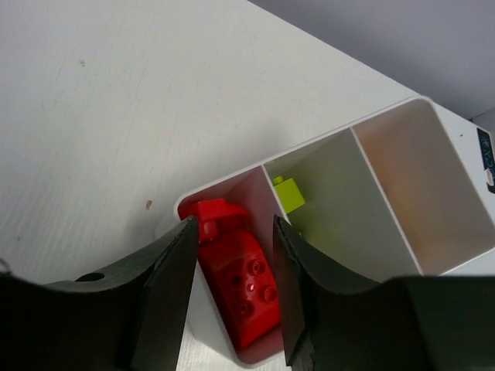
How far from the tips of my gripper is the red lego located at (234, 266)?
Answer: I estimate 3.0cm.
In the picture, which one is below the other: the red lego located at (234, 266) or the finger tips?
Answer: In the picture, the red lego located at (234, 266) is below the finger tips.
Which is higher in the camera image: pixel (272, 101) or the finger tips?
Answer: Pixel (272, 101) is higher in the camera image.
